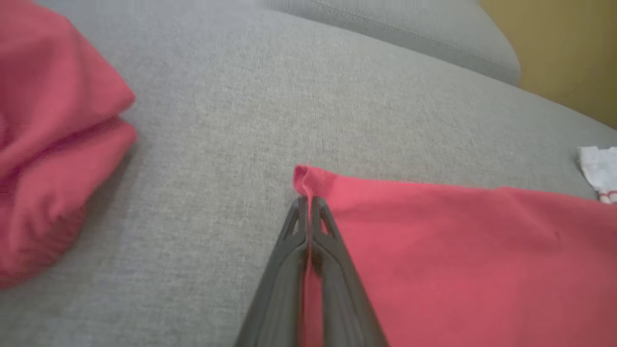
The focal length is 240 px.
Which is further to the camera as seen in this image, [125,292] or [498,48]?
[498,48]

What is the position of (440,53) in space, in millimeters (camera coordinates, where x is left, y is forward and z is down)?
(-239, 421, -238)

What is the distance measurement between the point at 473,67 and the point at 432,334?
522 mm

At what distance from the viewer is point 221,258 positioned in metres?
0.096

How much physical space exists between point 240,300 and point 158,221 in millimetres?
47

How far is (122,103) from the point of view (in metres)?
0.097

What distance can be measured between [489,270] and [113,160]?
18.1cm

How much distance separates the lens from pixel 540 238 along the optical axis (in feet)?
0.428

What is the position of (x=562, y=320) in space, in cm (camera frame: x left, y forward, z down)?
(-13.0, 11.2, 7.1)

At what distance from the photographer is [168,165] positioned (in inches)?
4.34

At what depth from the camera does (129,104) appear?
0.101 m

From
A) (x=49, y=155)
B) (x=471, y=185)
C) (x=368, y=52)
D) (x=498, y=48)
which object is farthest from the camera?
(x=498, y=48)

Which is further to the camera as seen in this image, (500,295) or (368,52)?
(368,52)

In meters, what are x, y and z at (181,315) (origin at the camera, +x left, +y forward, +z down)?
(0.046, 0.083, 0.048)

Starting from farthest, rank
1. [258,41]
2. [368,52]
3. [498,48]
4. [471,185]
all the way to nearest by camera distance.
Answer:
[498,48]
[368,52]
[258,41]
[471,185]

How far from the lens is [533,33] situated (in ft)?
1.674

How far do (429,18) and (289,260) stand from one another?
1.698 feet

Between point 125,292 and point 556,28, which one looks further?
point 556,28

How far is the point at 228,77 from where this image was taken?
0.152 meters

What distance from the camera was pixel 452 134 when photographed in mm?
176

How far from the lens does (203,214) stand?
10.2cm

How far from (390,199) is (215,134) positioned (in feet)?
0.321

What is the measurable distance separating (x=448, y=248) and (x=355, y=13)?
402mm
